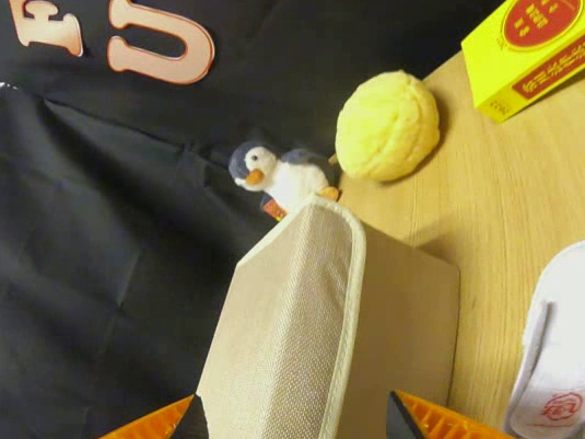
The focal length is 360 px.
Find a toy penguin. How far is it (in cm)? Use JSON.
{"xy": [293, 175], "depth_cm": 63.0}
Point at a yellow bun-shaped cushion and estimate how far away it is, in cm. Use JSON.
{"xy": [385, 128], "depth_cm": 38.8}
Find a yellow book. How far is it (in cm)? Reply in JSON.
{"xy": [530, 62], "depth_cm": 23.4}
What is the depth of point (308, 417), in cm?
18.6
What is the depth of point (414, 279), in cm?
26.7
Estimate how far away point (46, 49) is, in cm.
63.5
